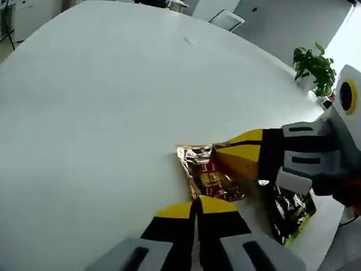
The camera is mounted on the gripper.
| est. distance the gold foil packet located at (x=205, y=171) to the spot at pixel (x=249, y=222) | 72 mm |
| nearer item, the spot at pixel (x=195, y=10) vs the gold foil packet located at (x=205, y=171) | the gold foil packet located at (x=205, y=171) |
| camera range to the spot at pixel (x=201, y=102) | 220 mm |
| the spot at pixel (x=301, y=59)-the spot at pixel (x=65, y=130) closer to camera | the spot at pixel (x=65, y=130) |
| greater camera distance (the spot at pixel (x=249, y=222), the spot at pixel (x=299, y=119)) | the spot at pixel (x=299, y=119) |
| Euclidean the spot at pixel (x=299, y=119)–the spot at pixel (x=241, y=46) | 502 mm |
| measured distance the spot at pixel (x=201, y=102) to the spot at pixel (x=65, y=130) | 179 mm |
